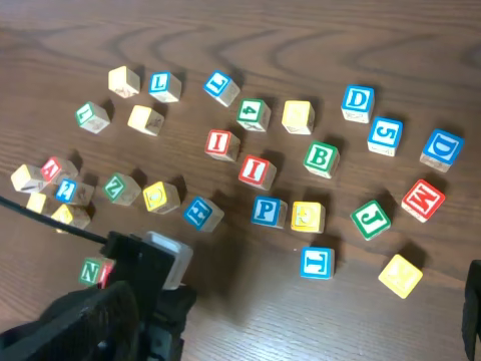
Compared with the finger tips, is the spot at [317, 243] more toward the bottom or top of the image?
top
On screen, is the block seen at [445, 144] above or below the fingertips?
above
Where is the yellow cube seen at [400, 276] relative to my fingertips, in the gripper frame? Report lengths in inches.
4.1 in right, 5.5 in down and 6.7 in forward
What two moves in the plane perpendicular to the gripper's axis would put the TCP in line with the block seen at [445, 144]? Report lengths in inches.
6.0 in right and 1.2 in down
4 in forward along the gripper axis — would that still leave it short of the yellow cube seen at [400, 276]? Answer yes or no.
yes
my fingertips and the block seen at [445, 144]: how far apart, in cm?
28.2 cm
